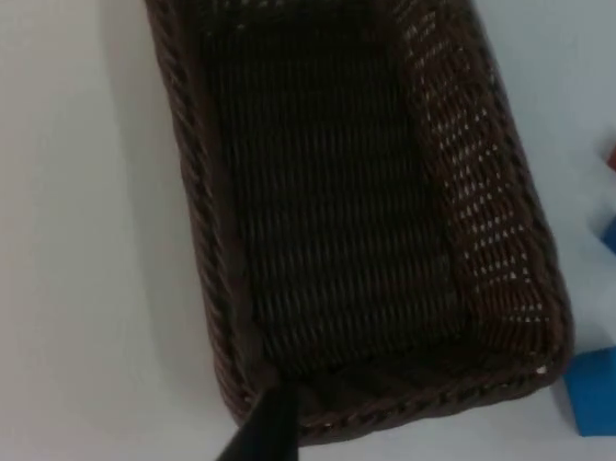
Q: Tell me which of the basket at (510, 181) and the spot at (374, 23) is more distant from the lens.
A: the spot at (374, 23)
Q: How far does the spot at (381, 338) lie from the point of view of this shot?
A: 39.3 cm
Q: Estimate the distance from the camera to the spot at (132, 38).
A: 43.2 cm
